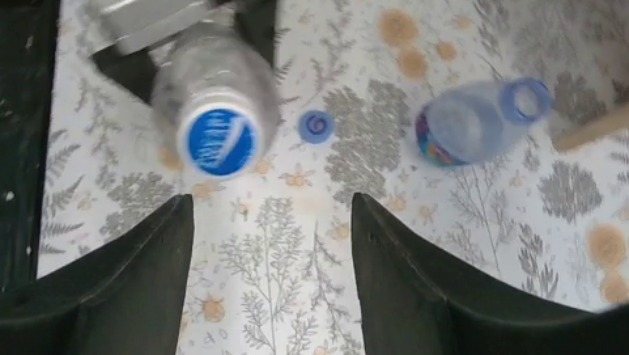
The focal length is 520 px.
Input: With a horizontal ruler's zero at the left edge of the photo, which has the larger reading, the bottle at pixel (472, 125) or the blue cap at pixel (315, 122)?
[A] the bottle [B] the blue cap
Output: [A] the bottle
Input: To help someone find the blue cap at pixel (315, 122), should I tell them to look left of the bottle at pixel (472, 125) in the image?
[A] yes [B] no
Output: [A] yes
